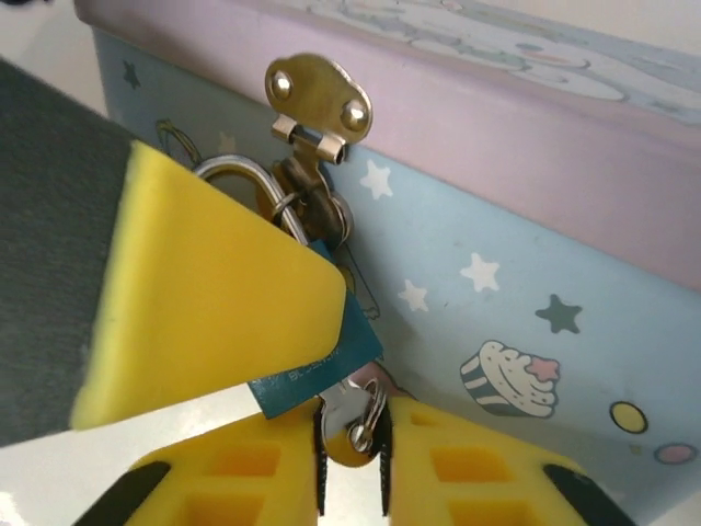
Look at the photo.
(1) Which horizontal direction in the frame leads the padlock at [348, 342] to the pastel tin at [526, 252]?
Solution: right
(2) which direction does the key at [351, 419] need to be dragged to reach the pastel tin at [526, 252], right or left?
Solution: right
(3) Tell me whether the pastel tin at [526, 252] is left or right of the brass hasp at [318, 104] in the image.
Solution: right
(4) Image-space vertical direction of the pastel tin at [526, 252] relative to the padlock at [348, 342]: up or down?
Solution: up
